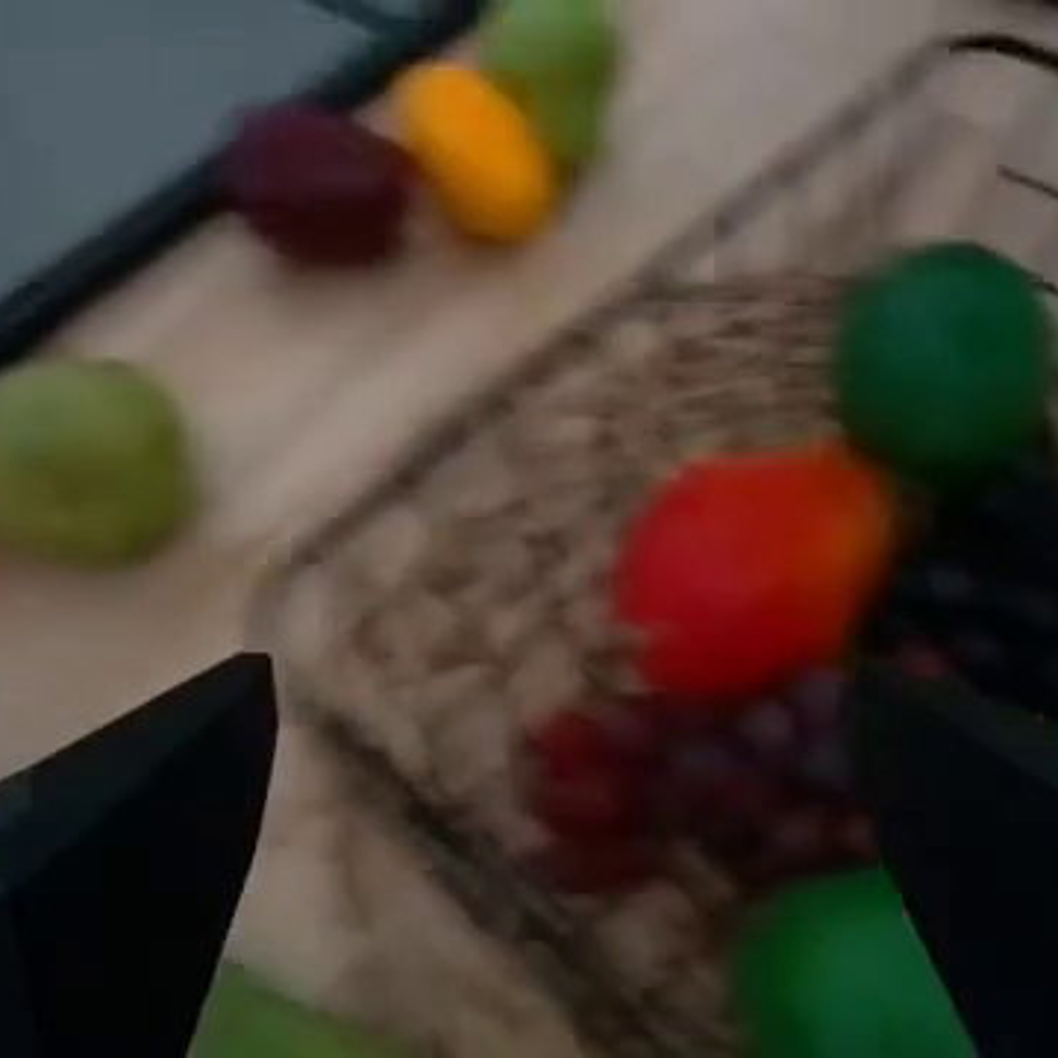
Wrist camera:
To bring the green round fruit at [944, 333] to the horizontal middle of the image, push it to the left.
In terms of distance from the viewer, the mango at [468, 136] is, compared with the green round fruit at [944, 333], farther.
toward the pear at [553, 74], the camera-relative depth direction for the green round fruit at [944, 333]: farther
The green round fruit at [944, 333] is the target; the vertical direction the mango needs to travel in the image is down.
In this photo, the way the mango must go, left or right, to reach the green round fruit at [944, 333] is right.
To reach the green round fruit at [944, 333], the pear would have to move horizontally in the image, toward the right.
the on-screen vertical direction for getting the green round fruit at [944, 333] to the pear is up
